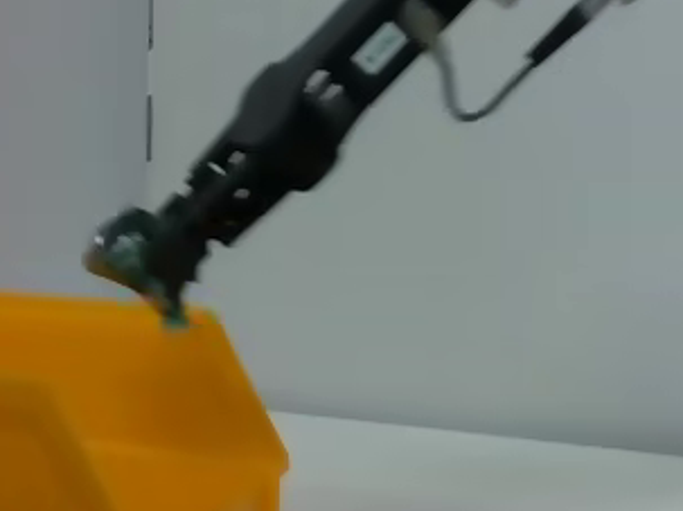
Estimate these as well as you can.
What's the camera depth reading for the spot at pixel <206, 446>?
56.5 centimetres
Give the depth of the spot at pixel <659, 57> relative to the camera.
80.6 centimetres
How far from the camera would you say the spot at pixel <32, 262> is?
77.8 centimetres
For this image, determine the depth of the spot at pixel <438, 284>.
85.9 centimetres
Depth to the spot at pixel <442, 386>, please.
86.7 centimetres
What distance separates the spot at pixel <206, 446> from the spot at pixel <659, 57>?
39.1 centimetres
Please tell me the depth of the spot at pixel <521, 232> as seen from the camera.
84.0 centimetres
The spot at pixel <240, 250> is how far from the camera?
89.5 centimetres
